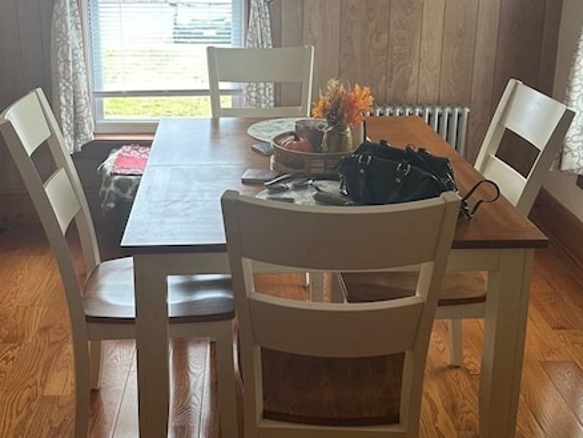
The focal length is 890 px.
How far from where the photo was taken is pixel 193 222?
6.61 ft

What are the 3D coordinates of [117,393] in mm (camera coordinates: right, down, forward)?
(-542, 544, 2753)

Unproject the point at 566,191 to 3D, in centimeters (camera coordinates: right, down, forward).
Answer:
(124, -13, 404)

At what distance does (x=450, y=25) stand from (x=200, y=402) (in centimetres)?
230

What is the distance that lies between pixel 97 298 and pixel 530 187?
1188 millimetres

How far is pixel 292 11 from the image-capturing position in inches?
161

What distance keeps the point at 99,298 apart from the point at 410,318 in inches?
37.5

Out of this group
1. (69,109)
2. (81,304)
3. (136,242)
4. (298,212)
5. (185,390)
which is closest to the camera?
(298,212)

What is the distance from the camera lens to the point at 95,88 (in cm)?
425

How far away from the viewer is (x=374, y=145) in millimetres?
2168

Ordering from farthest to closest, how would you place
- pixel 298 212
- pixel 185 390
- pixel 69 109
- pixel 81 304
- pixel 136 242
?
pixel 69 109, pixel 185 390, pixel 81 304, pixel 136 242, pixel 298 212

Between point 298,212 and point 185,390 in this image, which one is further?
point 185,390

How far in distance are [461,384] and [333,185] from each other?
935mm

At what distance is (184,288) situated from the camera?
2400 millimetres

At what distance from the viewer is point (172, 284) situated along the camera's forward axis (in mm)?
2423

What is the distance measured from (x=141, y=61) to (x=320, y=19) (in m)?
0.88

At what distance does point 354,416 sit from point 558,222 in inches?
98.3

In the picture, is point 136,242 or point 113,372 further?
point 113,372

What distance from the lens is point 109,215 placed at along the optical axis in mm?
3834

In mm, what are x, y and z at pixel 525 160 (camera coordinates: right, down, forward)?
(1147, -288, 4400)

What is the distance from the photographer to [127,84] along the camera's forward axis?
4.27 meters

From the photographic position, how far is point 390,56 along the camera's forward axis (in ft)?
13.7
